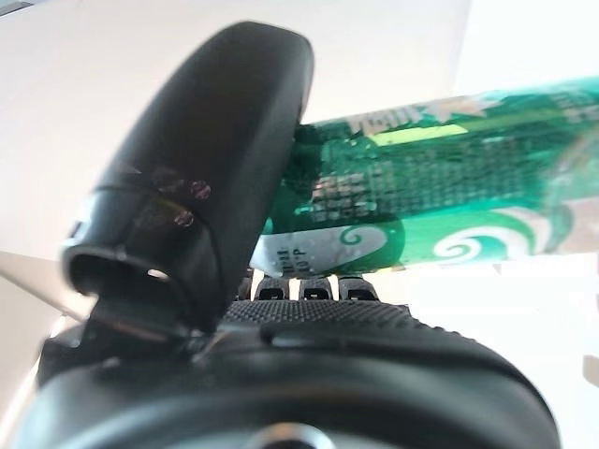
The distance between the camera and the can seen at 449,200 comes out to 91 millimeters.
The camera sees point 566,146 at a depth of 83 millimeters.
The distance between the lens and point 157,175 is 52 millimeters.
